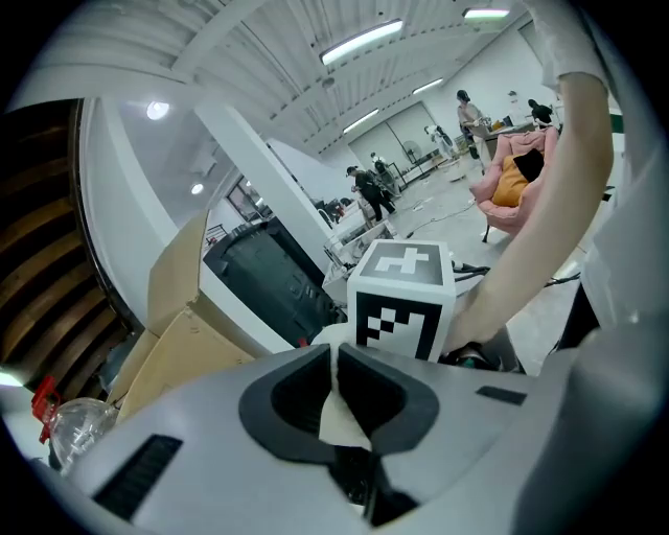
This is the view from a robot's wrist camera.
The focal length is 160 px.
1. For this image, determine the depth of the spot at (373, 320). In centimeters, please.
9.4 centimeters
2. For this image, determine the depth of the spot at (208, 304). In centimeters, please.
51.6 centimeters
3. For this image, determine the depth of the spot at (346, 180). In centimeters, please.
493.0 centimeters
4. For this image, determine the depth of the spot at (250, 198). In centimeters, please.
569.6 centimeters
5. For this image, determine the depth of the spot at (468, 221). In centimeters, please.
155.7 centimeters
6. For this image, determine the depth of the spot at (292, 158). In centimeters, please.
486.2 centimeters
